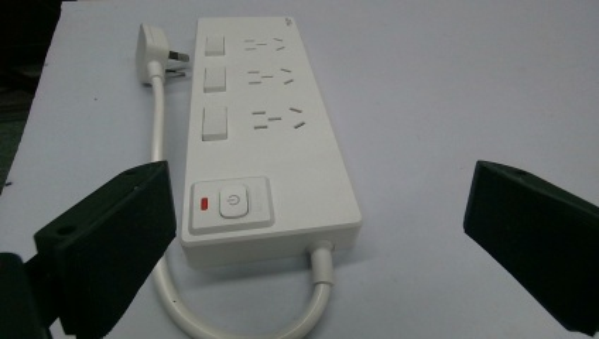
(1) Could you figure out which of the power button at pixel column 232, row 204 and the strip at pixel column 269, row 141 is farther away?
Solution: The strip
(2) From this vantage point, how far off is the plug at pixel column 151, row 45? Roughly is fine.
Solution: ~21 cm
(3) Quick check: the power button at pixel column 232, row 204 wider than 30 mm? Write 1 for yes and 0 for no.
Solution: 0
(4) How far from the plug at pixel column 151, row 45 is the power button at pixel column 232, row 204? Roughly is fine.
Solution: ~14 cm
